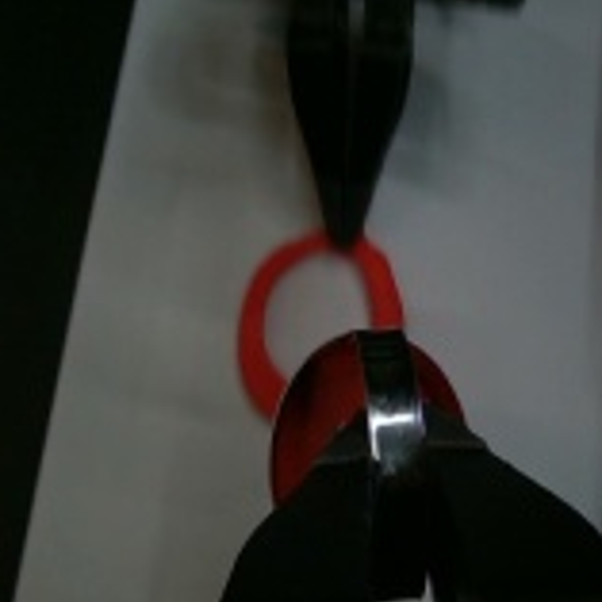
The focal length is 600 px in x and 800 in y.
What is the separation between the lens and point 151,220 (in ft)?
0.987

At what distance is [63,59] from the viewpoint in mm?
321

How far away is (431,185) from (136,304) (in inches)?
5.89

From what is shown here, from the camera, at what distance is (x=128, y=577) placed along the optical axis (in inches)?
10.52

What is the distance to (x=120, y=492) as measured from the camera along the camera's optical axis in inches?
10.82

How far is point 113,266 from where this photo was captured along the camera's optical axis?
0.297 meters

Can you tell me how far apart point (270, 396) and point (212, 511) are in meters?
0.047

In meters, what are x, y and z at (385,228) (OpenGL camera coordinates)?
(0.042, 0.027, -0.297)

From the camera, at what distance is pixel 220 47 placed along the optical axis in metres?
0.319

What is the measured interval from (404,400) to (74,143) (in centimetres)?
24.7

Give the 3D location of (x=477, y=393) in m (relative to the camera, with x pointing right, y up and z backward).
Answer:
(0.084, -0.033, -0.279)

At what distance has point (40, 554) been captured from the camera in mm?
271

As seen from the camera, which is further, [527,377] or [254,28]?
[254,28]

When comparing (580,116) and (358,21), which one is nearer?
(358,21)

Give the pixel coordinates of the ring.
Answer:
(266,324)

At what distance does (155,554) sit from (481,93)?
0.233 m

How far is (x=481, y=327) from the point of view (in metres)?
0.285
